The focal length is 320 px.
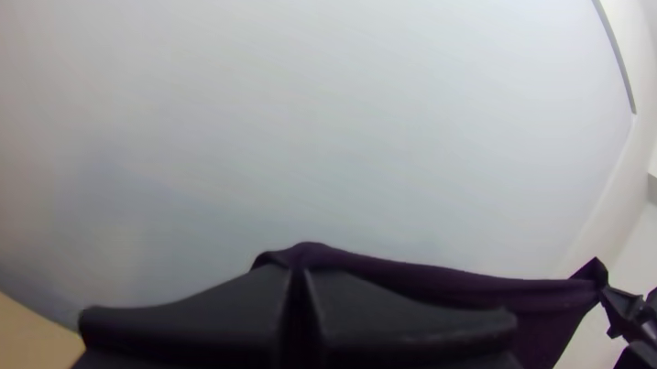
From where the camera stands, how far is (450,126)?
0.419 metres

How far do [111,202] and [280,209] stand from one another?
242mm

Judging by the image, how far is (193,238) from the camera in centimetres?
39.8

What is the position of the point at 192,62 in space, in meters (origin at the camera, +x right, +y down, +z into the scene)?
(-0.162, -0.149, 0.339)

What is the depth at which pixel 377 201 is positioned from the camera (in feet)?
1.400

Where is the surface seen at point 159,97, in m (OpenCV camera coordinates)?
(-0.207, -0.109, 0.342)

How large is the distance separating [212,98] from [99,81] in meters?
0.165

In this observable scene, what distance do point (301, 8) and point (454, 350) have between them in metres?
0.390

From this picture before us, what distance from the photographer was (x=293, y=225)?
1.359ft

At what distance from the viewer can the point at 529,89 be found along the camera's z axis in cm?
42.9

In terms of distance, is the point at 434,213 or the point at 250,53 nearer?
the point at 250,53

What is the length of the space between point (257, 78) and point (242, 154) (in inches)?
3.76

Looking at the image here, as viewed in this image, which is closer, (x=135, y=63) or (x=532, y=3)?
(x=135, y=63)

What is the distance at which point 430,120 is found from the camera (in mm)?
411

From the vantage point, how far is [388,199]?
1.408ft

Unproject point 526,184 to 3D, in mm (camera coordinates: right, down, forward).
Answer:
(347, 1, 474)

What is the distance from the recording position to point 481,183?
0.453 metres

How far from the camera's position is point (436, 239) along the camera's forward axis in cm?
46.2

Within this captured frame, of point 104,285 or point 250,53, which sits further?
point 104,285

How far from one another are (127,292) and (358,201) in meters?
0.385

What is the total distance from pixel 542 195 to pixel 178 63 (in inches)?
24.48
